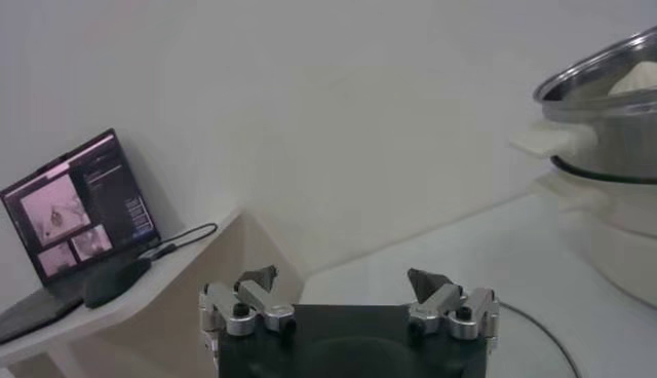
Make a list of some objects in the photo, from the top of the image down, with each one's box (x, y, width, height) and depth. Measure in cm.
- white steamer pot: [511, 121, 146, 185]; 31.5 cm
- black laptop: [0, 129, 160, 215]; 74.2 cm
- black computer mouse: [83, 259, 68, 49]; 45.5 cm

